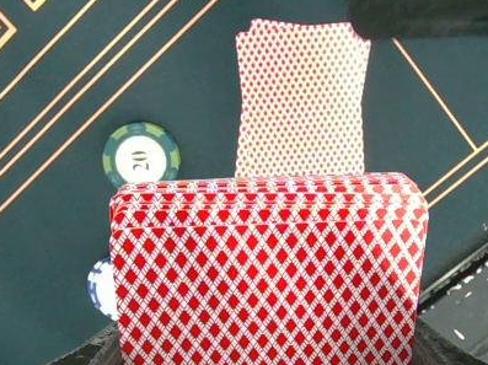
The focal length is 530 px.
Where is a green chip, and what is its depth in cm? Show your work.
Pixel: (141, 151)
Endpoints: (103, 158), (177, 147)
Apparent size = √((177 - 103)² + (158 - 147)²) = 75 px
Real size ≈ 4.0 cm
Depth = focal length · real size / apparent size = 530 · 4.0 / 75 = 28.3 cm
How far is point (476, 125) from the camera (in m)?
0.290
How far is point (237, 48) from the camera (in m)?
0.275
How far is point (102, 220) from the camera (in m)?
0.300
